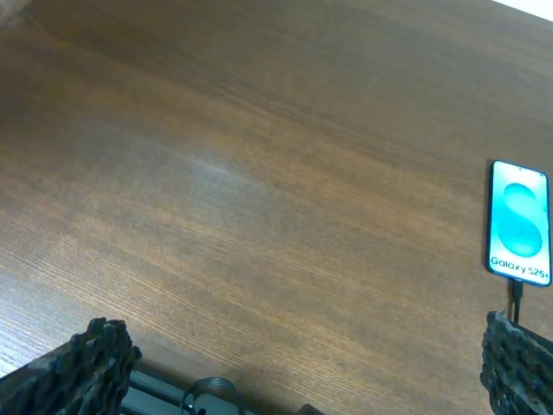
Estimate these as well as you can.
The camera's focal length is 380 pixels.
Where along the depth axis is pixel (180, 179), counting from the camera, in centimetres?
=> Roughly 44.1 cm from the viewpoint.
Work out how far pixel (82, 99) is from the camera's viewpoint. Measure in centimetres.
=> It's 48.4 cm away.
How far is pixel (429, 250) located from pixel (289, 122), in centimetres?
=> It comes to 23.4 cm.
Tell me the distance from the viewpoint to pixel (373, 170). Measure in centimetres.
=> About 45.9 cm.
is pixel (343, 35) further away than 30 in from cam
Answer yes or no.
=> No.
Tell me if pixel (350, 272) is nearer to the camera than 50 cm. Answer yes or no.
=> Yes.
